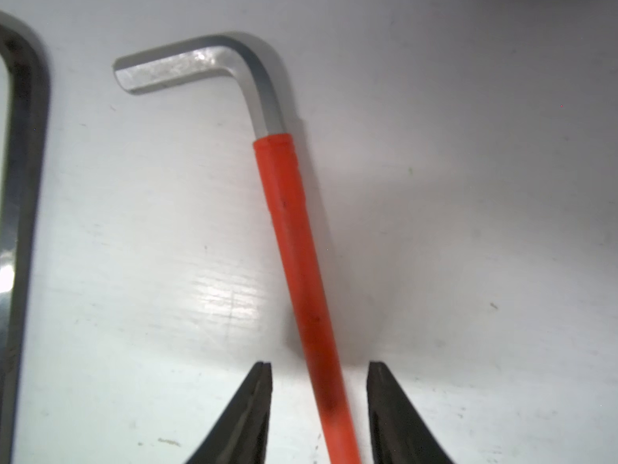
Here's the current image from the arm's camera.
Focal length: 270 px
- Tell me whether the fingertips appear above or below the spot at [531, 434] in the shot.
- above
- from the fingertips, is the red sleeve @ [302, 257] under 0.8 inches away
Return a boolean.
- false
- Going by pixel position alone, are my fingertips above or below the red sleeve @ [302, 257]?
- below
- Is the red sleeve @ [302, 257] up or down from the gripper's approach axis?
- up
